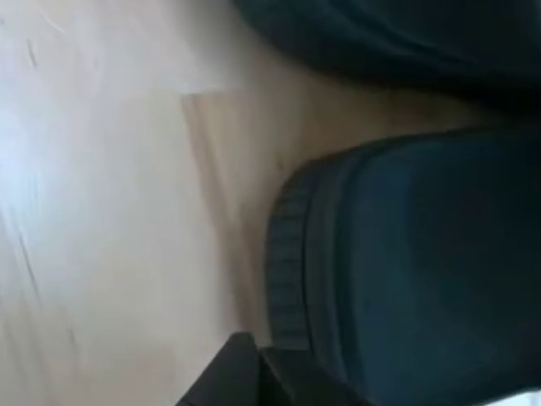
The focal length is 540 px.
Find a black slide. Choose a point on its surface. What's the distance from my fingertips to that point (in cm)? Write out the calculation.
Where the fingertips would meet: pixel (254, 352), depth: about 10.9 cm
Black slide: pixel (477, 249), depth: about 15.4 cm
Forward = object depth - fingertip depth = 15.4 - 10.9 = 4.5 cm
Right of the fingertips: about 6.9 cm
Down from the fingertips: about -2.2 cm
Distance = sqrt(forward^2 + right^2 + down^2) = sqrt(4.5^2 + 6.9^2 + (-2.2)^2) = 8.5 cm
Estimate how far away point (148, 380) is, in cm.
12.7
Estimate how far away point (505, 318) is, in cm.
15.8
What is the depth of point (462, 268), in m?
0.151
